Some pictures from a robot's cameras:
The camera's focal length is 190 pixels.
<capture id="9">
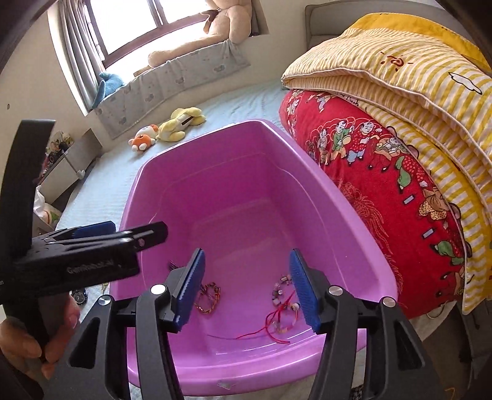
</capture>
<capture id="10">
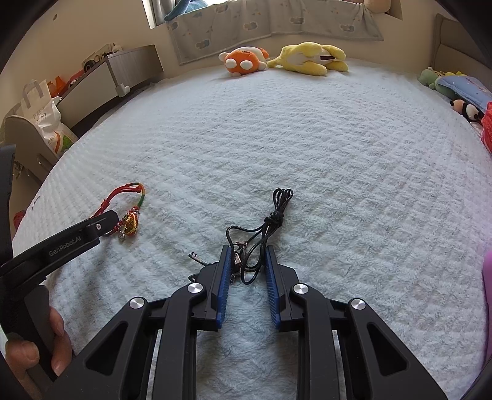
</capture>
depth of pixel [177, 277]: 113 mm.
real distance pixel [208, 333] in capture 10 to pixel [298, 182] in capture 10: 127 mm.
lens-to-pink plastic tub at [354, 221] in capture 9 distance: 145 mm.
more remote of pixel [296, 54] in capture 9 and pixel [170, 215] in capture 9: Pixel [296, 54] in capture 9.
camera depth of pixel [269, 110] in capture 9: 784 mm.
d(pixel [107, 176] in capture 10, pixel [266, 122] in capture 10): 243 mm.
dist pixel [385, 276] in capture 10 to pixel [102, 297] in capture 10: 207 mm.
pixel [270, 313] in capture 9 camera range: 275 mm.
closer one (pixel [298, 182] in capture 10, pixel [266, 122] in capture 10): Pixel [298, 182] in capture 10.
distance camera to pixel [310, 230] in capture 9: 249 mm.
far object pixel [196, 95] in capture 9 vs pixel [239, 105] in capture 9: Pixel [196, 95] in capture 9.
